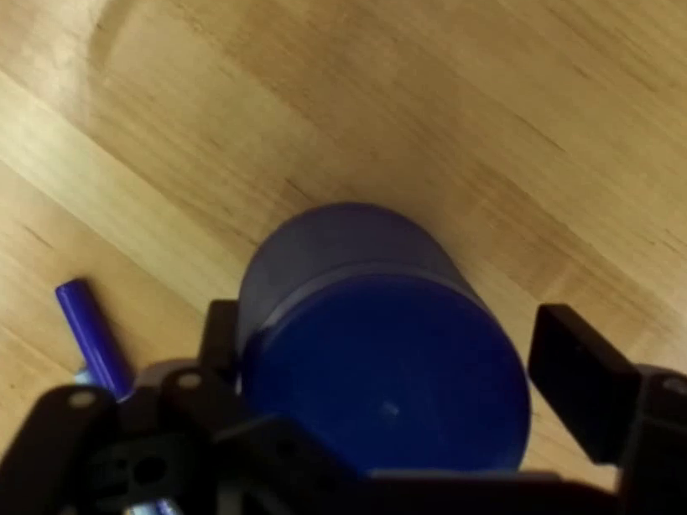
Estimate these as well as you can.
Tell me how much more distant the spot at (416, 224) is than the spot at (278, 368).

~3.3 inches.

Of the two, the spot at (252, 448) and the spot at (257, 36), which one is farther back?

The spot at (257, 36).

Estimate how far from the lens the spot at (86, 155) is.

~8.4 inches.

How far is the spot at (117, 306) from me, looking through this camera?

~8.7 inches.

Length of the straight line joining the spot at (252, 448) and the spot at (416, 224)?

~5.7 inches.

